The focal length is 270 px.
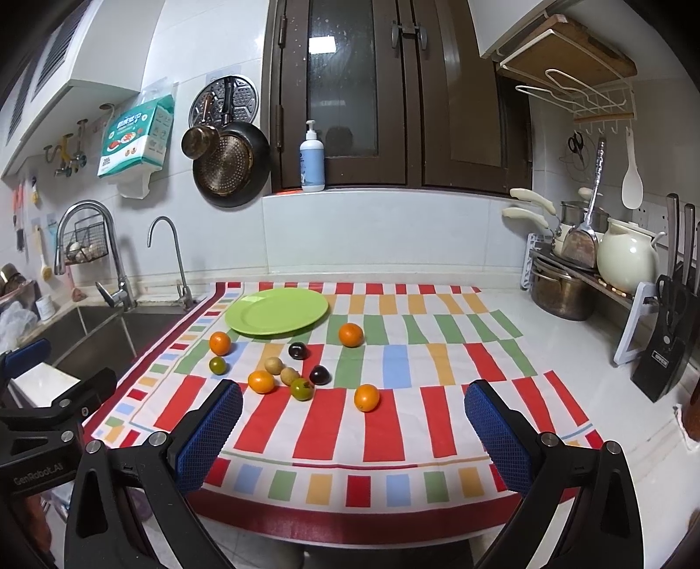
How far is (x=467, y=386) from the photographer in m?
0.34

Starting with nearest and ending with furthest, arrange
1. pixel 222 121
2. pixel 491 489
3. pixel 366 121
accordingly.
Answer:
pixel 491 489
pixel 222 121
pixel 366 121

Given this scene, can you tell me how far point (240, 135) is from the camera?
1.659 feet

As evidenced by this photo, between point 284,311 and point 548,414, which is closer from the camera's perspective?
point 548,414

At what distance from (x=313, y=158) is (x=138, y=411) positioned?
628mm

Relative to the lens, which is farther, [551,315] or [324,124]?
[324,124]

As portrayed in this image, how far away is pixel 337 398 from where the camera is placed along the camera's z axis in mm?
334

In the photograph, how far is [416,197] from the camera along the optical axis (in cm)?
60.9

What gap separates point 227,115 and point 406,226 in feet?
1.78

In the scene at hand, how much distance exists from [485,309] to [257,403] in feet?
1.63

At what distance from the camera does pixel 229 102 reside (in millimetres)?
489

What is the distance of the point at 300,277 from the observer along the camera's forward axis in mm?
684

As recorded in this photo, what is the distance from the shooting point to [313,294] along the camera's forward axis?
1.997ft

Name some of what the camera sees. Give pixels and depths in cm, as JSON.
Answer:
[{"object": "green plate", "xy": [244, 319], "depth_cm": 52.7}, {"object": "striped cloth", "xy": [394, 419], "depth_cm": 29.6}]

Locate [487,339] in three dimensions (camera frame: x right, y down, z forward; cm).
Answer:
(24.4, 7.0, 44.9)

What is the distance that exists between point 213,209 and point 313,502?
69.6 cm

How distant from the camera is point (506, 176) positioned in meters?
0.63

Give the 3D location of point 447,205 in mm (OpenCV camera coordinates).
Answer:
(233, -239, 613)
